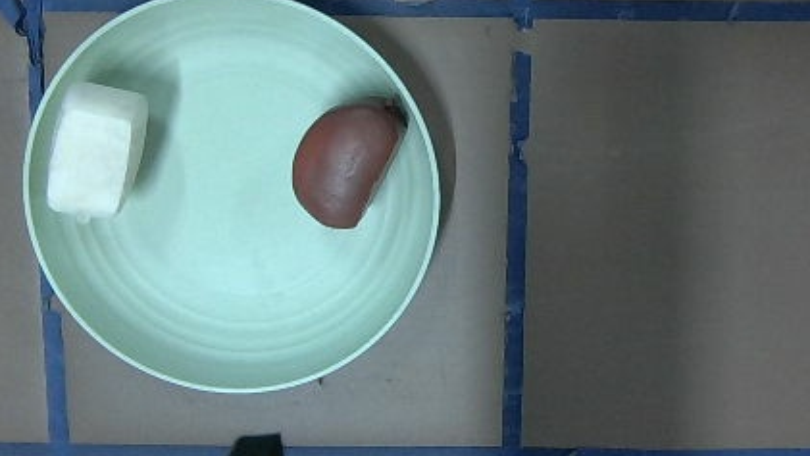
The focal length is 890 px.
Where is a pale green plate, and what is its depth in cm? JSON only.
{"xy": [210, 285], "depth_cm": 45.7}
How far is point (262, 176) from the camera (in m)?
0.449
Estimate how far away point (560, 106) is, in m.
0.451
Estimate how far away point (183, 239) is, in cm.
45.3
